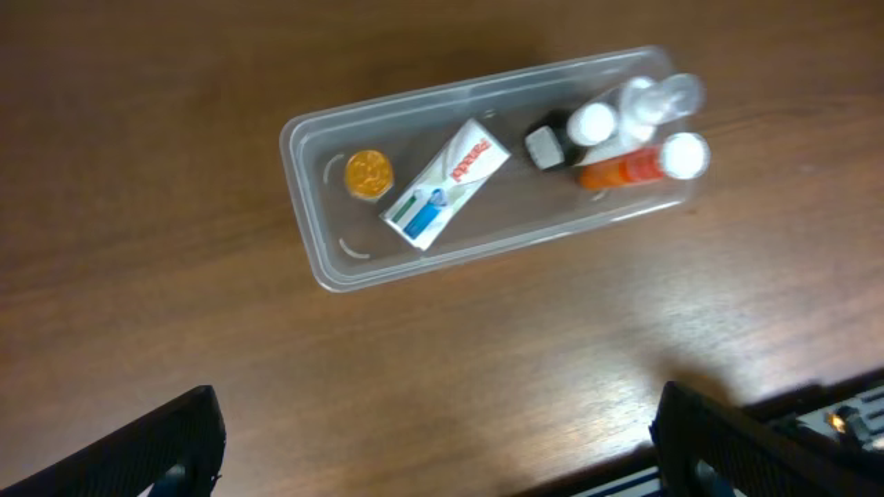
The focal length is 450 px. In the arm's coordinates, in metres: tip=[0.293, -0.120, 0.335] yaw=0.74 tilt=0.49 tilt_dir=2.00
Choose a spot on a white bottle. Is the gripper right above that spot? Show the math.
White bottle: at (652, 102)
Where the gripper would land: (385, 285)
Gap right in the image ≈ 0.196 m
Gap up in the image ≈ 0.150 m
Image right, in the arm's axes = (cos(yaw), sin(yaw)) = (cos(0.74), sin(0.74)) = (0.738, 0.674)
Image up, in the arm's axes = (-sin(yaw), cos(yaw)) = (-0.674, 0.738)
Move = gap right × image right + gap up × image up = 0.196 × (0.738, 0.674) + 0.150 × (-0.674, 0.738) = (0.044, 0.243) m
Goal = tip + move = (0.293, -0.120) + (0.044, 0.243) = (0.337, 0.123) m
Length of the move = √(0.044² + 0.243²) = 0.247 m
Lined up (within 0.02 m)? 0.247 ≥ 0.02, so no
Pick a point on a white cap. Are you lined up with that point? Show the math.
White cap: at (594, 119)
Where the gripper would land: (385, 285)
Gap right in the image ≈ 0.155 m
Gap up in the image ≈ 0.137 m
Image right, in the arm's axes = (cos(yaw), sin(yaw)) = (cos(0.74), sin(0.74)) = (0.738, 0.674)
Image up, in the arm's axes = (-sin(yaw), cos(yaw)) = (-0.674, 0.738)
Move = gap right × image right + gap up × image up = 0.155 × (0.738, 0.674) + 0.137 × (-0.674, 0.738) = (0.022, 0.206) m
Goal = tip + move = (0.293, -0.120) + (0.022, 0.206) = (0.315, 0.086) m
Length of the move = √(0.022² + 0.206²) = 0.207 m
Lined up (within 0.02 m)? 0.207 ≥ 0.02, so no
